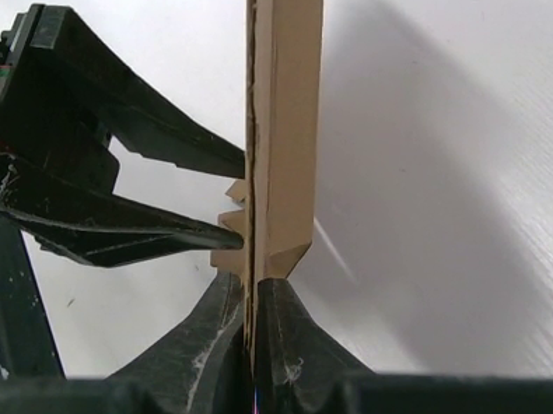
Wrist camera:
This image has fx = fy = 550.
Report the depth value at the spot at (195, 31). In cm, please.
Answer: About 49.9 cm
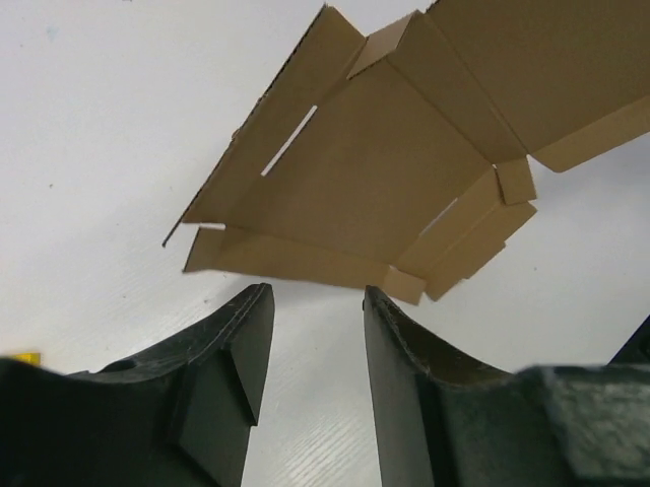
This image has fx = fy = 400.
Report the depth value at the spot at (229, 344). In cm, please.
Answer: About 8.8 cm
